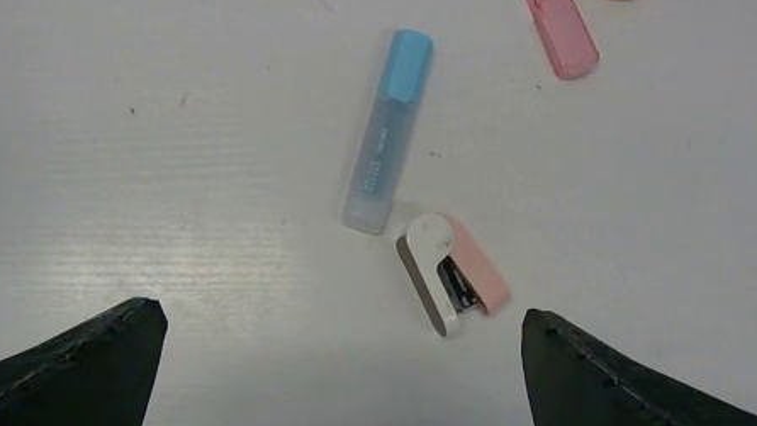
how far left-right is the pink-and-white small stapler at (454, 277) relative to the hand
In cm, please. A rough figure will do. Tell me briefly. Answer: Roughly 5 centimeters right.
Tell me if the blue highlighter at (386, 145) is further right than the fingers. Write 1 for yes and 0 for no. Answer: 1
How far does the arm still need to advance before the fingertips are even with the pink-and-white small stapler at (454, 277) in cm? A rough figure will do. Tell me briefly. Answer: 13 centimeters in the pointing direction.
Tell me whether the jaws would still fall short of the blue highlighter at (386, 145) once pushed 8 centimeters along their axis. Write 1 for yes and 0 for no. Answer: 1
